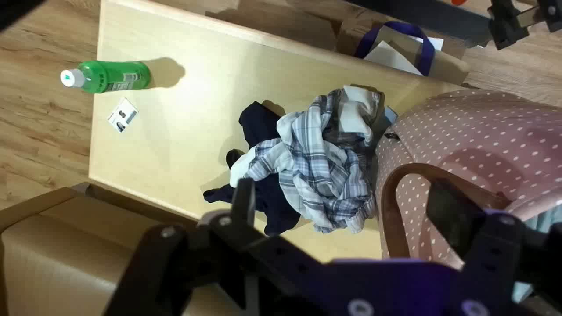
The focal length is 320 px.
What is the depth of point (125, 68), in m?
0.697
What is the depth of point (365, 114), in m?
0.595
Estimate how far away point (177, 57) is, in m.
0.754
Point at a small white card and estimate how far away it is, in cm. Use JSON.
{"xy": [125, 112], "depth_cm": 82.5}
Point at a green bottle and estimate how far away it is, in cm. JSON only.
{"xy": [102, 77], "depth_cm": 63.2}
